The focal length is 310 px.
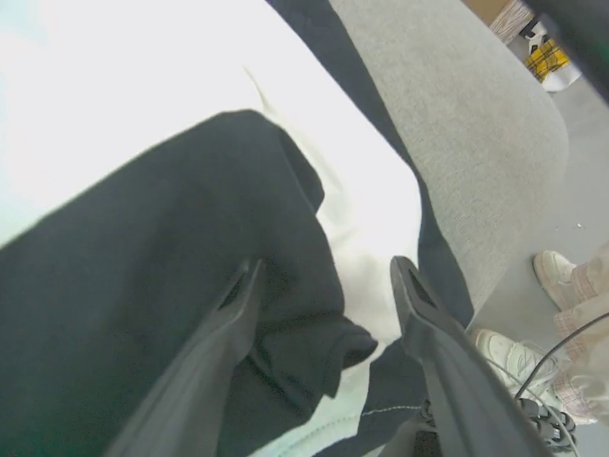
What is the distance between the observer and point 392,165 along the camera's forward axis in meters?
0.163

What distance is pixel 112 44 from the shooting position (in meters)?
0.139

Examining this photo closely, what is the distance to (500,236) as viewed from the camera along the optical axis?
0.685ft

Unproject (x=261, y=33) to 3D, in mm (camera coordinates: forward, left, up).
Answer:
(169, 23, 105)

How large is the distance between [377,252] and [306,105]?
3.28 inches

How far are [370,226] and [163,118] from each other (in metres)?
0.100

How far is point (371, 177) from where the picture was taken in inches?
6.18

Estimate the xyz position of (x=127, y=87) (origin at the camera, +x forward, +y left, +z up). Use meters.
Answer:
(0.132, 0.071, 0.057)

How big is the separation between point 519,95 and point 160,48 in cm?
31.3

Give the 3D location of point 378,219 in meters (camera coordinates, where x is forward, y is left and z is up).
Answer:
(0.151, -0.036, 0.004)

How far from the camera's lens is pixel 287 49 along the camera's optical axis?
0.172 meters

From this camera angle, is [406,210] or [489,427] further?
[406,210]

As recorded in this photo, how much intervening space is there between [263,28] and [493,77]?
0.233 metres

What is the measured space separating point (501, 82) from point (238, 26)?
0.257m

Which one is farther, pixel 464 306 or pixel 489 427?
pixel 464 306

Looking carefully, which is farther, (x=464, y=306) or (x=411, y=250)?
(x=464, y=306)

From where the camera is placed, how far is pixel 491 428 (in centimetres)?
5.0

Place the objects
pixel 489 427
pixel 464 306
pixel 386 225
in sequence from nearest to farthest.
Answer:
pixel 489 427, pixel 386 225, pixel 464 306

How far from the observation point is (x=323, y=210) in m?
0.149

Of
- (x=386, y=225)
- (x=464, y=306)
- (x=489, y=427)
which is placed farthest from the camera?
(x=464, y=306)

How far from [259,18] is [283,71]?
1.59 inches

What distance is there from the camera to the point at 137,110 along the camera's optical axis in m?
0.130

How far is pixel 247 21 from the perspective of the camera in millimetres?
169
